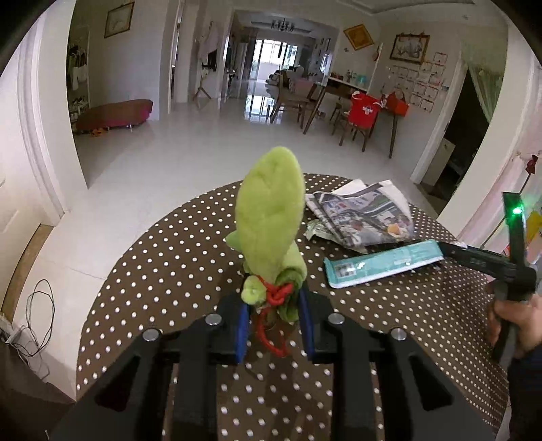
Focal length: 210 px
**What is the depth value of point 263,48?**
3.64 m.

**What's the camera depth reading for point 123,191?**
1.26 m.

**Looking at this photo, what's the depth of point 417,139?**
2.24 m.

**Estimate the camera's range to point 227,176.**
1.58 m.

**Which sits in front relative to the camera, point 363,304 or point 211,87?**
Point 363,304.

